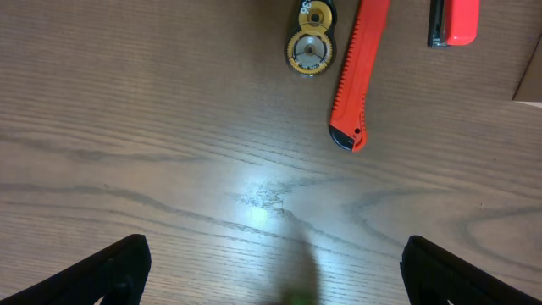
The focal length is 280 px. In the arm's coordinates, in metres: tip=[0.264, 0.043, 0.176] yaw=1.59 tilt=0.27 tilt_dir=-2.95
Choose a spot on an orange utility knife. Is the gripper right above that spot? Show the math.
Orange utility knife: at (357, 72)
Going straight down, the gripper lands at: (280, 151)
Offset right in the image ≈ 0.068 m
Offset up in the image ≈ 0.077 m
Image right, in the arm's axes = (cos(yaw), sin(yaw)) = (cos(1.59), sin(1.59)) = (-0.019, 1.000)
Image up, in the arm's axes = (-sin(yaw), cos(yaw)) = (-1.000, -0.019)
Move = offset right × image right + offset up × image up = 0.068 × (-0.019, 1.000) + 0.077 × (-1.000, -0.019) = (-0.078, 0.067) m
Goal = tip + move = (0.264, 0.043) + (-0.078, 0.067) = (0.186, 0.110) m
Distance to move = √((-0.078)² + 0.067²) = 0.103 m
Lined up (within 0.02 m)? 0.103 ≥ 0.02, so no
